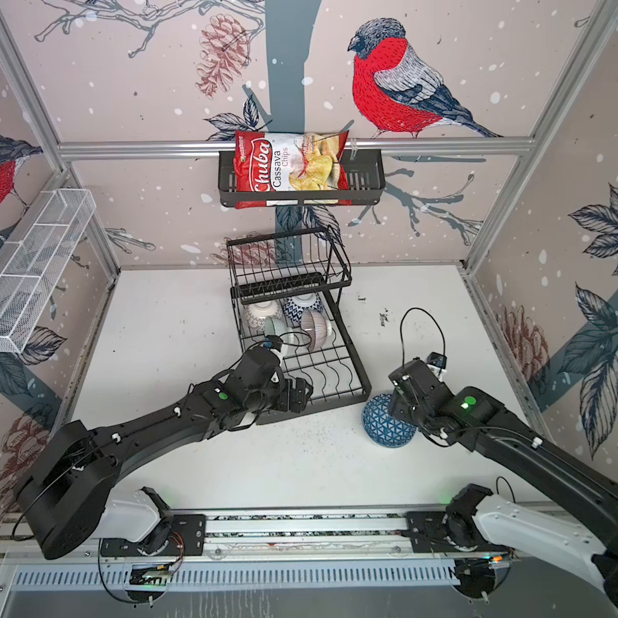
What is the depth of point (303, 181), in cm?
88.9
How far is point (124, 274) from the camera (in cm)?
123.5
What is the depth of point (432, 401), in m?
0.606
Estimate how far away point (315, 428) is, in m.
0.890
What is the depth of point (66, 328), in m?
1.018
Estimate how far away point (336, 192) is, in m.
0.900
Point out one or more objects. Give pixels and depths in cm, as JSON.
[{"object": "red cassava chips bag", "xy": [264, 161], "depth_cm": 89.0}, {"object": "white wire mesh basket", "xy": [2, 318], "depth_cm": 71.3}]
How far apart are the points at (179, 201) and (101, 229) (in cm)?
27.4
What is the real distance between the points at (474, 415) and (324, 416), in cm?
41.8
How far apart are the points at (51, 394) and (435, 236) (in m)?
1.197
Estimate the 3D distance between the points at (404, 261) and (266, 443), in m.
0.767
